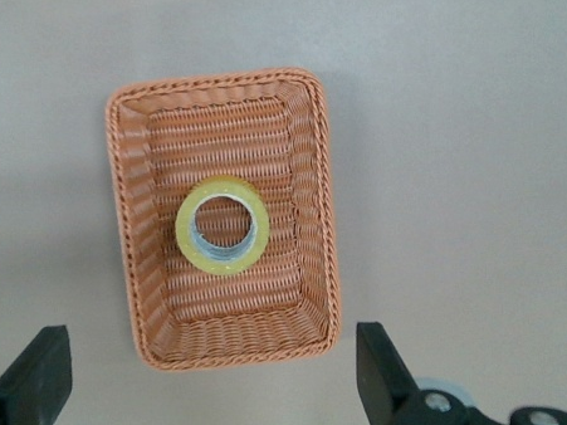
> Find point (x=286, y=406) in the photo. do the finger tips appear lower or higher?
In the photo, the finger tips appear higher than point (x=286, y=406).
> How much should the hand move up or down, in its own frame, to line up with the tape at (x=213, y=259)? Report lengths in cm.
Shift 11.0 cm down.
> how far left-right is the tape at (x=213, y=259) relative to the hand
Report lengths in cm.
About 2.4 cm left, I think.
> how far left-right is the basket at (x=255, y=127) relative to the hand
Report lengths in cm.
About 2.7 cm right, I think.
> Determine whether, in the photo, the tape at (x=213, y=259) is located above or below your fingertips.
The tape at (x=213, y=259) appears above the fingertips in the photo.
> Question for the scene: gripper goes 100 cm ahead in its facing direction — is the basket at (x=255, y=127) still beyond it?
No
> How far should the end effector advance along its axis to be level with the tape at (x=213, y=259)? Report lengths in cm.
About 40.0 cm, forward only.
